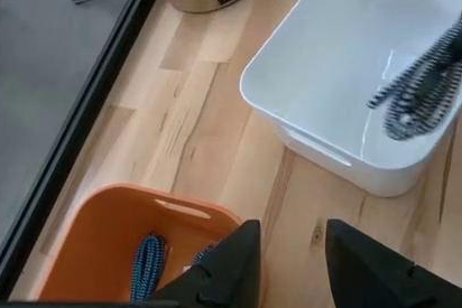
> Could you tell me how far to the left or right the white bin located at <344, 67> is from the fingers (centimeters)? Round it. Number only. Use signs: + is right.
7
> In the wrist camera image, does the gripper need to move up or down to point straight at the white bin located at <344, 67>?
up
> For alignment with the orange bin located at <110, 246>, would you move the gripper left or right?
left
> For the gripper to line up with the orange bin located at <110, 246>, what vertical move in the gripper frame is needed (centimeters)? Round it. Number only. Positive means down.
10
